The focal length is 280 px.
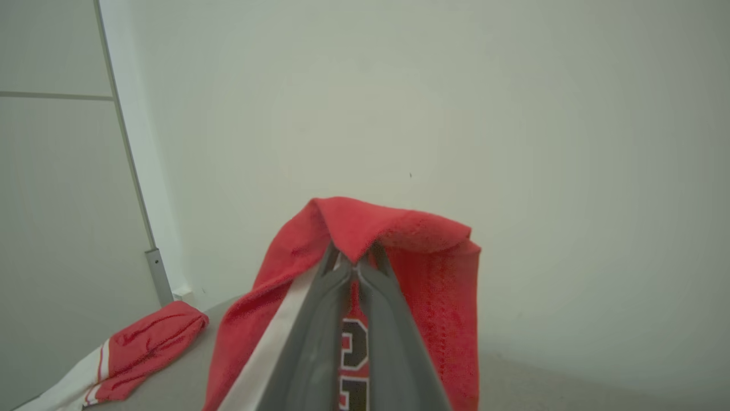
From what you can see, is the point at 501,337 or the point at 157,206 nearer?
the point at 501,337

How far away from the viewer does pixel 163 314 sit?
0.472 meters

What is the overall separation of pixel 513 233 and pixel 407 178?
0.209m

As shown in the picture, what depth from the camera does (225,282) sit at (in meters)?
0.953

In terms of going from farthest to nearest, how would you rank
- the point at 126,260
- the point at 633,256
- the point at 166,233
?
the point at 166,233
the point at 126,260
the point at 633,256

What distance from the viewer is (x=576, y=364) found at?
1.479 ft

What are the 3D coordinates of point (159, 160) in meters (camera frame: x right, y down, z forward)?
(-0.749, -0.245, 0.990)

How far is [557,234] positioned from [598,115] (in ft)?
0.576

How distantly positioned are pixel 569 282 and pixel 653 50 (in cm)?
32.7

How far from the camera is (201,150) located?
85.4 centimetres

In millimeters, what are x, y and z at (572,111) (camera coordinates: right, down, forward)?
(290, -164, 384)

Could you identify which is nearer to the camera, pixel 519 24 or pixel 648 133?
pixel 648 133

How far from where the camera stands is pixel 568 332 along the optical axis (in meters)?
0.448

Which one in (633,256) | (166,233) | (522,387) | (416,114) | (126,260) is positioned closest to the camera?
(522,387)

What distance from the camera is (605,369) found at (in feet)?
1.411

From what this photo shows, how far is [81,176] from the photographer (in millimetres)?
792

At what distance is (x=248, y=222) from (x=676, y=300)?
2.969 feet

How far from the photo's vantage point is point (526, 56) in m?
0.397

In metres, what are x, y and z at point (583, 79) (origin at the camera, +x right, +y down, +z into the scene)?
(0.296, -0.203, 0.369)

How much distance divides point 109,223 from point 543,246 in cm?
118.1

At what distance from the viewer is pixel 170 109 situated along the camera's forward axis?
35.53 inches

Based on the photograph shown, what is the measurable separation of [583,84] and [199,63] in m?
0.909
